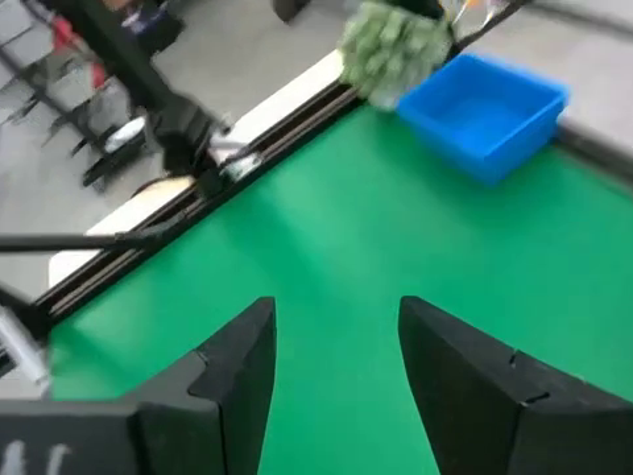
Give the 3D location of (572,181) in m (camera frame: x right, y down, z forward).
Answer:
(0.271, -0.059, 0.464)

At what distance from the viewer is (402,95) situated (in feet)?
1.899

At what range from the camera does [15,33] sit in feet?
6.769

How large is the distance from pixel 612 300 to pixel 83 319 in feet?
2.239

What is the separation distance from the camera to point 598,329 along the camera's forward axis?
1.225 ft

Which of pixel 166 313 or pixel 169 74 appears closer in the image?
pixel 166 313

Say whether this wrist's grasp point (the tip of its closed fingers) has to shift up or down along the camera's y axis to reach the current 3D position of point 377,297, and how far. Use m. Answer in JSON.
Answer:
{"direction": "down", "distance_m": 0.047}

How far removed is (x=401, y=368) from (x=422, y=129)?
275mm

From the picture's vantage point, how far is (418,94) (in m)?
0.534

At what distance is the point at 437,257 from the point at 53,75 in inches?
105.38

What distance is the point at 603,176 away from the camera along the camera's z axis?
17.83 inches

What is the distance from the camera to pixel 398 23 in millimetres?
538

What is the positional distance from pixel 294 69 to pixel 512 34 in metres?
2.038

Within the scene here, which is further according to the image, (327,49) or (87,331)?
(327,49)

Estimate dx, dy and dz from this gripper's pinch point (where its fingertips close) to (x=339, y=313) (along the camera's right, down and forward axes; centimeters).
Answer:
(2.0, 6.6, 37.1)

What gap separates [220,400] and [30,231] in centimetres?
315.5

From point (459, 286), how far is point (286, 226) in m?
0.249

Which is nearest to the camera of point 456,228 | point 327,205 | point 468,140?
point 456,228

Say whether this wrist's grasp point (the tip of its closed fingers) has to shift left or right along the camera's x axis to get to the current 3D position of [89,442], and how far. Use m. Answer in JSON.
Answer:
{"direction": "left", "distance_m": 0.024}

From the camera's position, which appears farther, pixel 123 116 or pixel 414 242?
pixel 123 116

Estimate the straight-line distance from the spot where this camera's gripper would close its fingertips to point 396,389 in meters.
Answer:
0.332

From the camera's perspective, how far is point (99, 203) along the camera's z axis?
2.482 m

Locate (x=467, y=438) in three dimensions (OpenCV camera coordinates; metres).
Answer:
(0.026, 0.034, 0.073)

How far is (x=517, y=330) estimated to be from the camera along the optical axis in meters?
0.398

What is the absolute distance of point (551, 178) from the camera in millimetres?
476

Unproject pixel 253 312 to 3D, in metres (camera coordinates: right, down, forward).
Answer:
(-0.014, 0.016, 0.094)

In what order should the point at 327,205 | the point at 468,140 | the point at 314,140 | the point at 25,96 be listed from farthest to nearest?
the point at 25,96 → the point at 314,140 → the point at 327,205 → the point at 468,140
